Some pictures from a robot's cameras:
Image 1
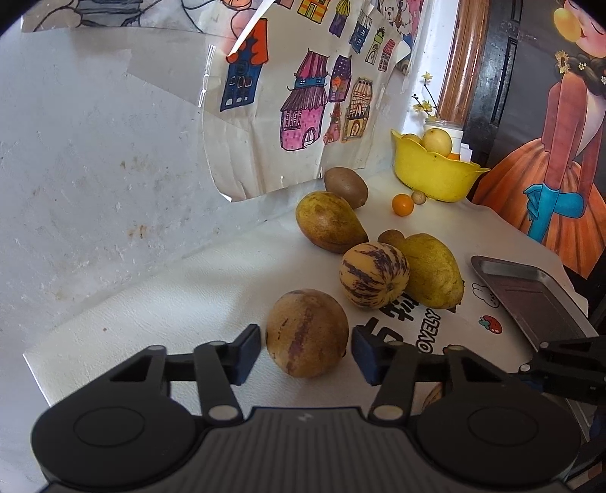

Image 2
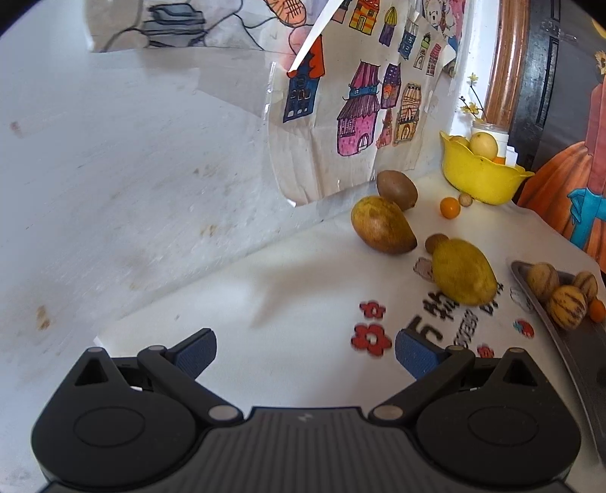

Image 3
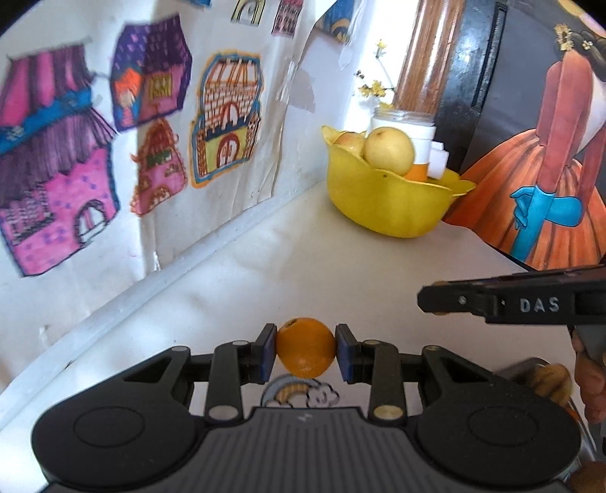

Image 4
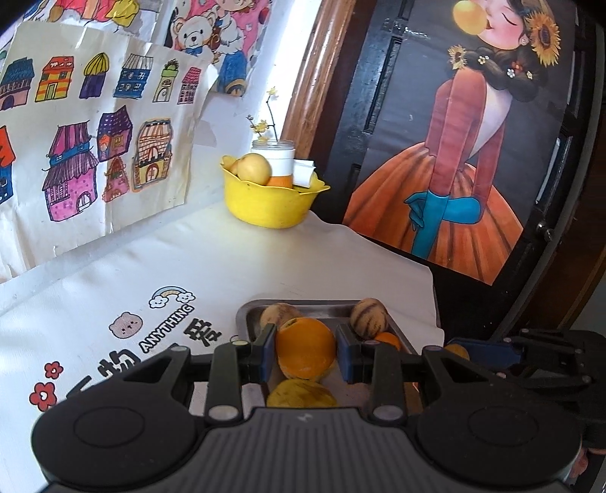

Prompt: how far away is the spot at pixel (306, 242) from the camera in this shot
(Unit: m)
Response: It's roughly 0.537 metres from the lens.

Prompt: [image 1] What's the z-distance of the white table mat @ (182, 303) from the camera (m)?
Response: The depth is 0.178 metres.

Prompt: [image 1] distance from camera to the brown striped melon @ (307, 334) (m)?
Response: The depth is 0.139 metres.

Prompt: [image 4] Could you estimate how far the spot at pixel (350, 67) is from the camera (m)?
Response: About 0.644 metres from the camera.

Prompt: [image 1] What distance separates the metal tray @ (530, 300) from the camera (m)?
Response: Roughly 0.281 metres.

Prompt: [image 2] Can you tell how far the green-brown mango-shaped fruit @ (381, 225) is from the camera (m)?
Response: Approximately 0.266 metres.

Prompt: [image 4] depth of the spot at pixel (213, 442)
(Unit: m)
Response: Somewhere near 0.048 metres.

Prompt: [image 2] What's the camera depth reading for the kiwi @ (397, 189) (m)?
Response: About 0.359 metres from the camera.

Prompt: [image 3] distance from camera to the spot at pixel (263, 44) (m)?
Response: 0.176 metres from the camera.

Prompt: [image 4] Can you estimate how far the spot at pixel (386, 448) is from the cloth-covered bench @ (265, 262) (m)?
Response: Around 0.402 metres.

